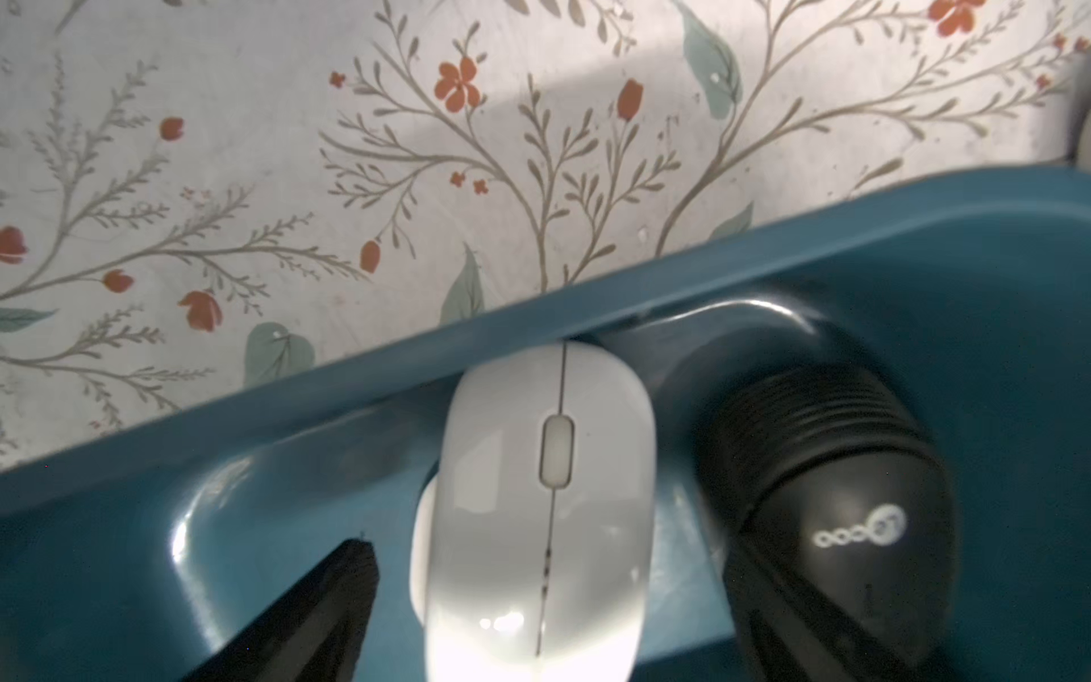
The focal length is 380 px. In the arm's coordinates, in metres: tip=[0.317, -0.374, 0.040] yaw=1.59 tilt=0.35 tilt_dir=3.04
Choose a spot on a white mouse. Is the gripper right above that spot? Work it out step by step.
White mouse: at (528, 572)
Spot straight below the gripper: (545, 556)
Offset right in the image ≈ -0.004 m
Offset up in the image ≈ 0.002 m
Image right, in the arm's axes = (cos(yaw), sin(yaw)) = (cos(1.59), sin(1.59)) = (-0.019, 1.000)
Image up, in the arm's axes = (-sin(yaw), cos(yaw)) = (-1.000, -0.019)
Move = offset right × image right + offset up × image up = -0.004 × (-0.019, 1.000) + 0.002 × (-1.000, -0.019) = (-0.002, -0.004) m
Goal = tip + move = (0.317, -0.374) + (-0.002, -0.004) = (0.315, -0.378) m
Length of the move = √((-0.002)² + (-0.004)²) = 0.004 m
Lined up (within 0.02 m)? 0.004 < 0.02, so yes
